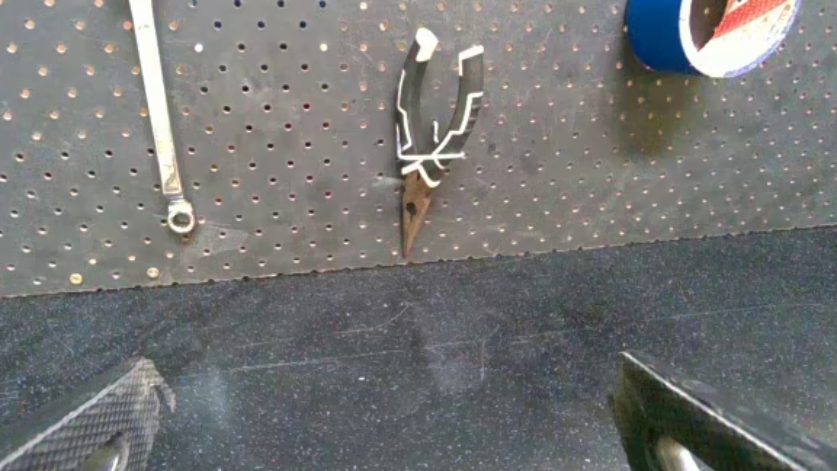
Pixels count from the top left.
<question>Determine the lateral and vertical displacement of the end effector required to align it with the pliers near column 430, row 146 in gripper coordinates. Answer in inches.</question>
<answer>Right by 1.0 inches / down by 1.5 inches</answer>
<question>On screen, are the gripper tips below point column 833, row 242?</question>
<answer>Yes</answer>
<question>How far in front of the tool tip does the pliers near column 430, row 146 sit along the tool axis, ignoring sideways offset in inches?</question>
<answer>10.2 inches</answer>
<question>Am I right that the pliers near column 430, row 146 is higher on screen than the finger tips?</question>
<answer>Yes</answer>
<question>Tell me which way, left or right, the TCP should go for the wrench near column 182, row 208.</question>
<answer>Left</answer>
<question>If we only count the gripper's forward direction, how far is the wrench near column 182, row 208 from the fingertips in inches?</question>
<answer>8.4 inches</answer>
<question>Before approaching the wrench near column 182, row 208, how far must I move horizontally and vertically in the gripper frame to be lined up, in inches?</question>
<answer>Left by 5.8 inches / down by 2.8 inches</answer>
